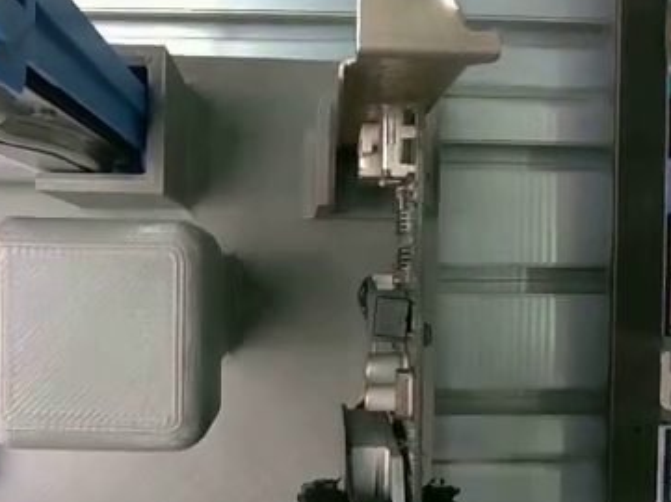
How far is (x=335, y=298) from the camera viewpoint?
0.227m

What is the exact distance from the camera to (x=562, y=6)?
0.775 ft

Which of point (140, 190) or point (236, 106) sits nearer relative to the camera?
point (140, 190)

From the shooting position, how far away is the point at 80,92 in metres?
0.140

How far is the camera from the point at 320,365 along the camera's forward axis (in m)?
0.226

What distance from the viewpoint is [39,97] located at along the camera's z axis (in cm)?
12.6

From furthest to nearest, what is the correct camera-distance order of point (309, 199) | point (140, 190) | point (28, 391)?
point (309, 199), point (140, 190), point (28, 391)

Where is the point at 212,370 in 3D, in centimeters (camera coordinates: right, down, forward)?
(-1.6, 1.5, 9.3)

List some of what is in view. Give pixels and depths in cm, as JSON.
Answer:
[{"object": "gpu", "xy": [400, 330], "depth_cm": 14.5}]

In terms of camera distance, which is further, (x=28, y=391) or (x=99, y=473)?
(x=99, y=473)

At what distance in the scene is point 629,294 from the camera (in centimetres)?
21.9

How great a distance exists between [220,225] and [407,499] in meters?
0.117

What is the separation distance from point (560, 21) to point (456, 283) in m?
0.088

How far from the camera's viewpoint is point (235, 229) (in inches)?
8.92

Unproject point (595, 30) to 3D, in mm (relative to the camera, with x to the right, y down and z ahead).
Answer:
(82, -69, 236)

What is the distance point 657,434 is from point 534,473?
1.57 inches

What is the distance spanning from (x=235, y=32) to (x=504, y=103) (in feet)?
0.289

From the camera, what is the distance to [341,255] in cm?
22.7
